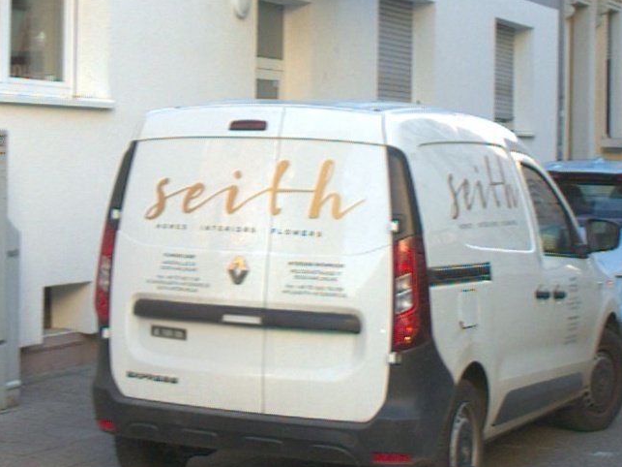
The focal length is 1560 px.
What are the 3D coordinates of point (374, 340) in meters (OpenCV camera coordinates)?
(0.26, 0.42, 6.63)

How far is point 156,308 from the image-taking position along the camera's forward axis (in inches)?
271

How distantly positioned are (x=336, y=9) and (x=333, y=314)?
846cm

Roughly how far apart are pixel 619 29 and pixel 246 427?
2391 centimetres

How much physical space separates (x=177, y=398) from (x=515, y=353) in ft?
5.52

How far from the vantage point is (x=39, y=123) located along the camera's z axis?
1019 centimetres

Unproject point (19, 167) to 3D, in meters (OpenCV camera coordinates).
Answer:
(-1.88, -0.40, 9.98)

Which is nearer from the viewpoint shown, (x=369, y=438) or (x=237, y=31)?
(x=369, y=438)

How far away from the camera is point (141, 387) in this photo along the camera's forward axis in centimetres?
703

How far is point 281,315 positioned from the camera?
673 centimetres

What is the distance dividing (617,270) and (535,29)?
11931 mm

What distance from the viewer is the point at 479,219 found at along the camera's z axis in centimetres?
722

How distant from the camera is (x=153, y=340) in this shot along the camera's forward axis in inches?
275

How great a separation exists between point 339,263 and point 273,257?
314mm

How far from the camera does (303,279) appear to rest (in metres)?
6.69

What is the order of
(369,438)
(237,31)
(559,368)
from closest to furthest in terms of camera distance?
(369,438) < (559,368) < (237,31)

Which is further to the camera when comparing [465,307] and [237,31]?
[237,31]

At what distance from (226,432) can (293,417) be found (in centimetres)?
30

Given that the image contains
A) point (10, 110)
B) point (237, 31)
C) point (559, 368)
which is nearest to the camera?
point (559, 368)

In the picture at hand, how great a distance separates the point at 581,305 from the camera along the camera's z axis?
8.77 meters

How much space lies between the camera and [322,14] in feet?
47.7

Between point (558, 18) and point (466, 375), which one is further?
point (558, 18)

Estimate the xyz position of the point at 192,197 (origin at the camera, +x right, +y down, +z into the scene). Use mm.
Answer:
(-526, -152, 6920)
